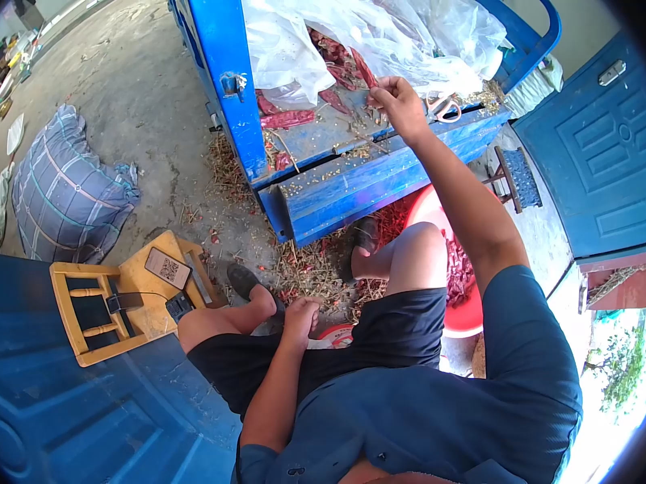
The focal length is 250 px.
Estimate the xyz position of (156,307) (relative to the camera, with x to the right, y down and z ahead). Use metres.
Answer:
(-0.501, 0.201, 0.609)

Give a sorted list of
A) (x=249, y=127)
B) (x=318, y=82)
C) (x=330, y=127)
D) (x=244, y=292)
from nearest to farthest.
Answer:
(x=249, y=127)
(x=318, y=82)
(x=330, y=127)
(x=244, y=292)

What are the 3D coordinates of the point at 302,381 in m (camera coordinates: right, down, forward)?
(-0.041, 0.305, 0.477)

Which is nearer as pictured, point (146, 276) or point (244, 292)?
point (146, 276)

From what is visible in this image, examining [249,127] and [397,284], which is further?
[397,284]

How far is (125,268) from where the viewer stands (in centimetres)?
60.7

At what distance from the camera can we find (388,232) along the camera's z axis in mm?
1044

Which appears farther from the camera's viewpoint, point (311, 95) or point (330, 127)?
point (330, 127)

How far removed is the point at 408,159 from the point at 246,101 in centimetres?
44.5

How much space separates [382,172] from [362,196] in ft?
0.31

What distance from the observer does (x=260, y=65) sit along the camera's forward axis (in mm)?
313

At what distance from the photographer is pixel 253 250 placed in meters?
0.97

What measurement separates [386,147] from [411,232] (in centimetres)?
21.6

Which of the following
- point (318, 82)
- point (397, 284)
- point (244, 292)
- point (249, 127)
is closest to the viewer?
point (249, 127)

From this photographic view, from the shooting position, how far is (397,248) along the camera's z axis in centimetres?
60.1

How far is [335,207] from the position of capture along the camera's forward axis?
1.896 ft

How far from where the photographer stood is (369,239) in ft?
3.21

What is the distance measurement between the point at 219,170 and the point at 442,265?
37.39 inches

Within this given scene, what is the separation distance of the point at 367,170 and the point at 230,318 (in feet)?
1.50

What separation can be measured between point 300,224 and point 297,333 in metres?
0.24

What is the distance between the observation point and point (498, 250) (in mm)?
286

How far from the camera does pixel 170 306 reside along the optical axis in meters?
0.57

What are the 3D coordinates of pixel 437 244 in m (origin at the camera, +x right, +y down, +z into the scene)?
(0.255, 0.006, 0.511)
